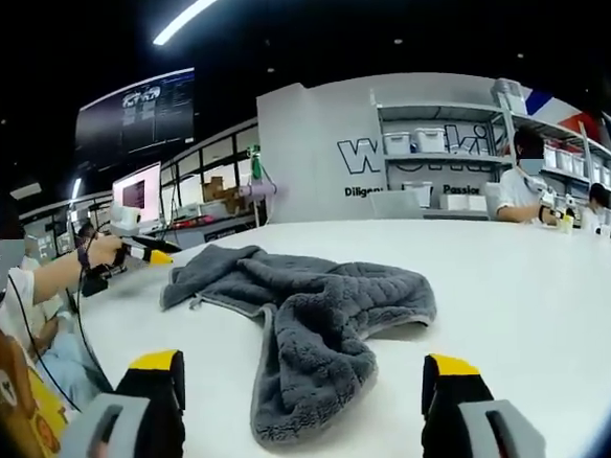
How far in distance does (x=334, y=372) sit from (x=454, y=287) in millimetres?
282

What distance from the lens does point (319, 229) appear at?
1015mm

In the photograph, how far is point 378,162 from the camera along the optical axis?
2608 millimetres

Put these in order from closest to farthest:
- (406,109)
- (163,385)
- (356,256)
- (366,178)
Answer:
1. (163,385)
2. (356,256)
3. (406,109)
4. (366,178)

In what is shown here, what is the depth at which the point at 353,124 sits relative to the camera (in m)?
2.646

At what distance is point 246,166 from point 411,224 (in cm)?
361.9

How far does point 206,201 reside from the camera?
2.982m

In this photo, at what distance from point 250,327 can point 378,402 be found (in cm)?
18.5

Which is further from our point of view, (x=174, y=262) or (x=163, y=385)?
(x=174, y=262)

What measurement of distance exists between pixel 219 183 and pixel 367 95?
240.0 centimetres

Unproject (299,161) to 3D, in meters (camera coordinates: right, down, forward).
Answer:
(-0.076, -0.908, 2.874)

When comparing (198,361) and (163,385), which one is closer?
(163,385)

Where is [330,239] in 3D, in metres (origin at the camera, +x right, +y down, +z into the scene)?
(0.083, 0.037, 0.743)

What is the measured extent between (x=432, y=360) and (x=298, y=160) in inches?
116.89

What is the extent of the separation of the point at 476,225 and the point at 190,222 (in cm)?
275.3

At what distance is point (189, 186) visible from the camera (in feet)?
15.412

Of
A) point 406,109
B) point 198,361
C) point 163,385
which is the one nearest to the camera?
point 163,385

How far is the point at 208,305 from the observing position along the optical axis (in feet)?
1.075

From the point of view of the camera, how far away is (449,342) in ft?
0.566

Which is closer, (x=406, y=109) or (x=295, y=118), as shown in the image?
(x=406, y=109)

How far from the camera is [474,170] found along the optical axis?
6.849 feet

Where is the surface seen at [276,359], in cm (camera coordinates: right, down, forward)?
(-2.6, 11.4, 16.9)

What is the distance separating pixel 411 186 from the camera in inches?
82.80
